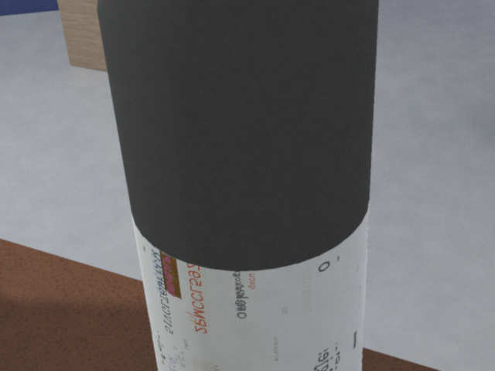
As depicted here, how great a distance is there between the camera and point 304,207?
0.782ft

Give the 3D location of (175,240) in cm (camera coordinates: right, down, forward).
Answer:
(-2.3, 1.8, 25.0)

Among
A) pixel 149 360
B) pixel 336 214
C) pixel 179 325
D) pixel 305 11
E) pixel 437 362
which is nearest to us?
pixel 305 11

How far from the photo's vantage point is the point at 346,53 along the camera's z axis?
21.9 centimetres

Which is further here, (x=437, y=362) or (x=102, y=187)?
(x=102, y=187)

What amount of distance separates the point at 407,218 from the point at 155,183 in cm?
136.1

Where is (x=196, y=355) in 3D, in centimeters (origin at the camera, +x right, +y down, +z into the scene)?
(-1.9, 6.2, 27.8)

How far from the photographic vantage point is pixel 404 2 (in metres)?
2.501

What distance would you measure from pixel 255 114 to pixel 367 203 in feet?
0.238

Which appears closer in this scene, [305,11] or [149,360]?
[305,11]

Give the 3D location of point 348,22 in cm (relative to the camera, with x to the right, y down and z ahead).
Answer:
(2.8, -4.6, 21.4)

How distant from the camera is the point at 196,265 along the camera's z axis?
25.2 cm

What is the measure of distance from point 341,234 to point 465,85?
1857 millimetres

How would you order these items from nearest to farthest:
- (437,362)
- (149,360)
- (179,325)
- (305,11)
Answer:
(305,11)
(179,325)
(149,360)
(437,362)

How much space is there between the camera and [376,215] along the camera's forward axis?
1567mm

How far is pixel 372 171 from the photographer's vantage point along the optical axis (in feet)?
5.572

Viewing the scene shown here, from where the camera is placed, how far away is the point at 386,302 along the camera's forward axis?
135.6 cm

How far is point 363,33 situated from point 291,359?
0.120 meters

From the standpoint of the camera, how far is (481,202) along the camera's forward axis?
1.584 metres

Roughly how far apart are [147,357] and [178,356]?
0.484 ft

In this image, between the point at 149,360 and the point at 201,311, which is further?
the point at 149,360

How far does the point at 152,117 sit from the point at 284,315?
84 mm

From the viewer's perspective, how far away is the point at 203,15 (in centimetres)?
20.4
